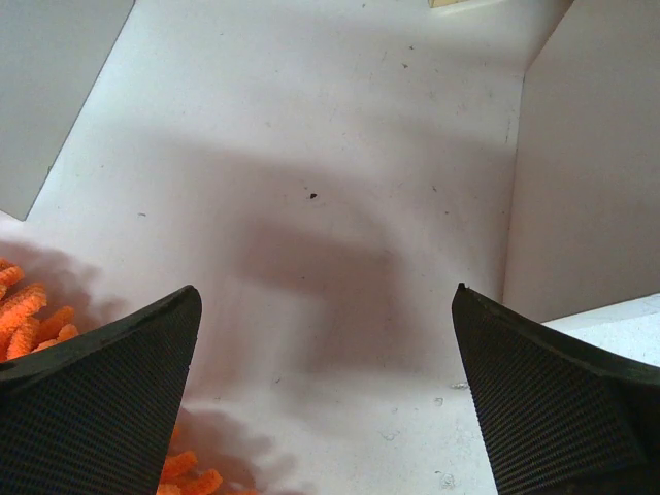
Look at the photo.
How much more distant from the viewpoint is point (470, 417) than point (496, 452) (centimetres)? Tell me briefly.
About 6.5 cm further away.
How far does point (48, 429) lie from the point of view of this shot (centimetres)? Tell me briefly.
Around 7.3 cm.
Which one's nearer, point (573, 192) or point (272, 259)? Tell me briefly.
Looks like point (573, 192).
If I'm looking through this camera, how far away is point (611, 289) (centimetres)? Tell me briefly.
About 11.3 cm from the camera.
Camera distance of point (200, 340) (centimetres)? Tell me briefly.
That's 18.1 cm.
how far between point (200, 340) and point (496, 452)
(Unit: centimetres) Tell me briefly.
About 12.7 cm apart.
